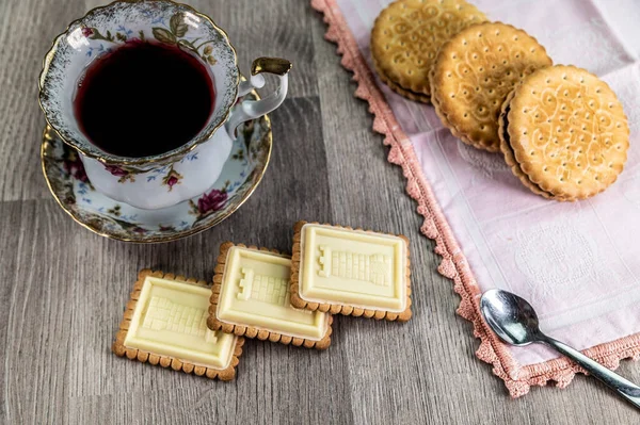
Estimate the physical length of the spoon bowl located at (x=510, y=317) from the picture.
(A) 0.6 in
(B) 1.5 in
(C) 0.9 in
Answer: B
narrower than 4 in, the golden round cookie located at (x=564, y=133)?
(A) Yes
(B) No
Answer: A
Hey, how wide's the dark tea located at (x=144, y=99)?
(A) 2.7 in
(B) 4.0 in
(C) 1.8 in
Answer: A
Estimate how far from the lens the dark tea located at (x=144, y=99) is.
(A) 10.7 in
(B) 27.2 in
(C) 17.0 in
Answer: C
